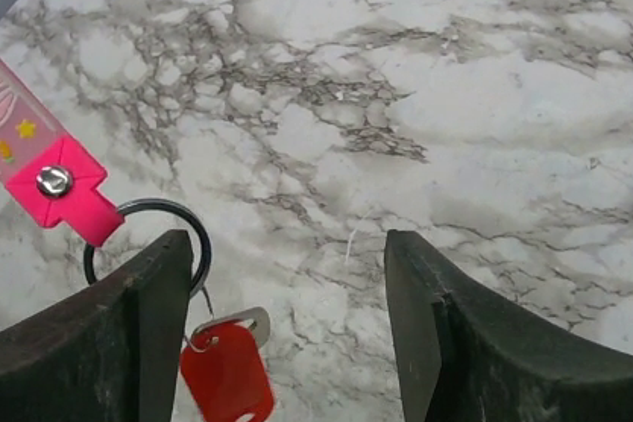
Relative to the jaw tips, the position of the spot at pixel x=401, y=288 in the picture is lower.
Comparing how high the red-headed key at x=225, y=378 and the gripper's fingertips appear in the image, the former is lower.
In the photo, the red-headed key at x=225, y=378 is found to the left of the gripper.
